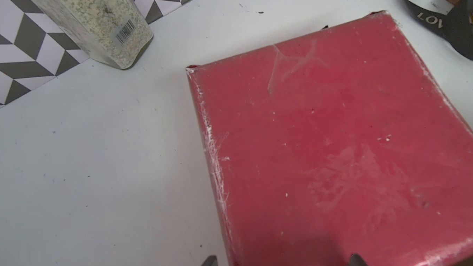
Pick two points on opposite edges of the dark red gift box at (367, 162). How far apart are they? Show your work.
Physical span ~ 13.3 cm
Opposite edges: (217, 206), (472, 132)
Span in pixels = sqrt((472 - 217)**2 + (206 - 132)**2) = 266 px
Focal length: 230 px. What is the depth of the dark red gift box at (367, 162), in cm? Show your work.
Depth = focal length * physical span / span in pixels = 230 * 13.3 / 266 = 11.5 cm
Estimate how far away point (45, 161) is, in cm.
20.5
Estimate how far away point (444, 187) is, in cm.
10.8
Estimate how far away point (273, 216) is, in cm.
10.5
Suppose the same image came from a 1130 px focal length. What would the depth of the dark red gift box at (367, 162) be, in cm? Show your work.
Depth = focal length * physical span / span in pixels = 1130 * 13.3 / 266 = 56.5 cm
